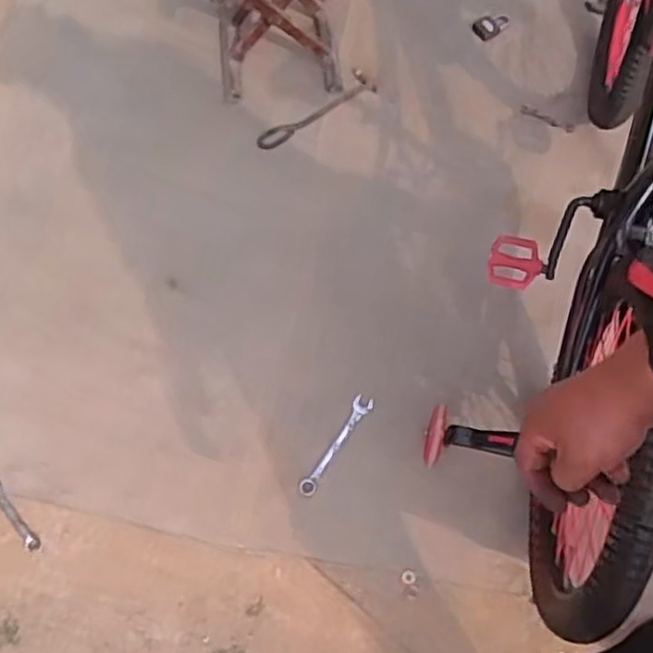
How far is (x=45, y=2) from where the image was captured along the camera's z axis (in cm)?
177.3

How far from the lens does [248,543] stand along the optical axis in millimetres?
1156

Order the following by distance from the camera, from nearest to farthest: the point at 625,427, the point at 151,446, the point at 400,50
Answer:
the point at 625,427 < the point at 151,446 < the point at 400,50

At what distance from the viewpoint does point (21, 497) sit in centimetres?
118.2

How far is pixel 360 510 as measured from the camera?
117.4 cm

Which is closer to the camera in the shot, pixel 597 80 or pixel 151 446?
pixel 151 446

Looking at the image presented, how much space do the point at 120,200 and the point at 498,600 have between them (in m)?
1.023

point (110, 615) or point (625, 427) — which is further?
point (110, 615)

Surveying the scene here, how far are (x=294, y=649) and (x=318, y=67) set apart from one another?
1.176m

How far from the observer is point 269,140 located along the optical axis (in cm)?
154.0

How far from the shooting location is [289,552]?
3.777 feet

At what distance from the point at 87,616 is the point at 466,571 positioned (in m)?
0.605

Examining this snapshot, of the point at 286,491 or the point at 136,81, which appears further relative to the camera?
the point at 136,81

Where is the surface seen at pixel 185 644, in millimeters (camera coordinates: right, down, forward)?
(-220, 493, 1097)

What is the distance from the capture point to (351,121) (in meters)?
1.553

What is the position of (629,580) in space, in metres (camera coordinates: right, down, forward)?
(0.308, 0.258, 0.731)

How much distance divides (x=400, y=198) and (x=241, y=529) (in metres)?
0.754

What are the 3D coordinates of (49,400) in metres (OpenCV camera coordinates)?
(-0.505, 0.135, 1.262)

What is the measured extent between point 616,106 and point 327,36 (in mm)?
658

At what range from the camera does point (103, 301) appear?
4.390 ft

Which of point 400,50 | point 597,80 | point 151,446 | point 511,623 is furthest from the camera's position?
point 400,50

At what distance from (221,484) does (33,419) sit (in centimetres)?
36.4

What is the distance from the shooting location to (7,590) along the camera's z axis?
3.682 ft
